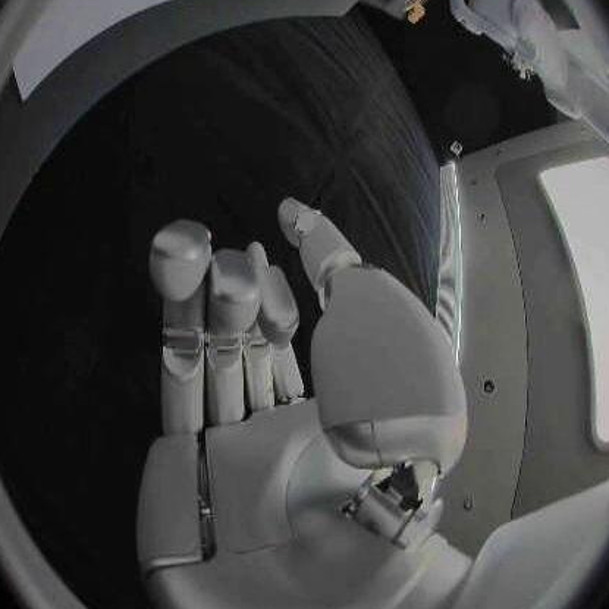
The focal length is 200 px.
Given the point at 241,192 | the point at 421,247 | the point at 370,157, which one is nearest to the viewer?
the point at 241,192

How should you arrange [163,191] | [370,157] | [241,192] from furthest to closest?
1. [370,157]
2. [241,192]
3. [163,191]

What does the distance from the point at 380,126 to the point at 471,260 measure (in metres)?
1.40

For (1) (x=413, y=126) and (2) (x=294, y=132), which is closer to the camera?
(2) (x=294, y=132)

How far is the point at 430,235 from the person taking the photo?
167.0 centimetres

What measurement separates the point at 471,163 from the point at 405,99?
112.2cm

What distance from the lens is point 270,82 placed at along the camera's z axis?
2.068 ft

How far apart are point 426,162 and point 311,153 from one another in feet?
5.79

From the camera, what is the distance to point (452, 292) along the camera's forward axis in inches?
64.66

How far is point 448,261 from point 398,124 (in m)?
1.22

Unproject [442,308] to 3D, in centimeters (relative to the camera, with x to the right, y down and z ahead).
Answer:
(133.6, 5.3, 166.2)

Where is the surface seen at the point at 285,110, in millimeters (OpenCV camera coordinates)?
(-82, -656, 683)

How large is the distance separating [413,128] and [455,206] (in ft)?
3.00

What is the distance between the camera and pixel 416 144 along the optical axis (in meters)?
1.57

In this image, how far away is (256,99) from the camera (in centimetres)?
59.8

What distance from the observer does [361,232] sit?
3.241 ft

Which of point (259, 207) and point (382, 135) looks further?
point (382, 135)

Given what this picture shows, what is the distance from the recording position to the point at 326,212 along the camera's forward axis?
32.97 inches

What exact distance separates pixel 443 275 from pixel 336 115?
1.64m

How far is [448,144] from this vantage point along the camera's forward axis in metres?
1.91

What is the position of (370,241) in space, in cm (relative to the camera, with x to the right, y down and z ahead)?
(36.3, -27.5, 103.4)

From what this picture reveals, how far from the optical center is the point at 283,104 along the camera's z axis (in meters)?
0.68

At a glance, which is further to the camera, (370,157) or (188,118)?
(370,157)
